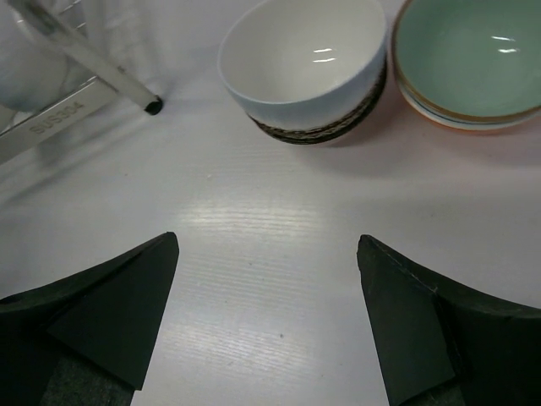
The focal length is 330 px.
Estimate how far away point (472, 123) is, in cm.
21.4
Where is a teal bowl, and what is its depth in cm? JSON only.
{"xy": [469, 55], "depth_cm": 28.6}
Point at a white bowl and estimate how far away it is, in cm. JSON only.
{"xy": [304, 59], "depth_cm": 25.9}
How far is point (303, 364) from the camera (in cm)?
27.7
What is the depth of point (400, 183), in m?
0.28
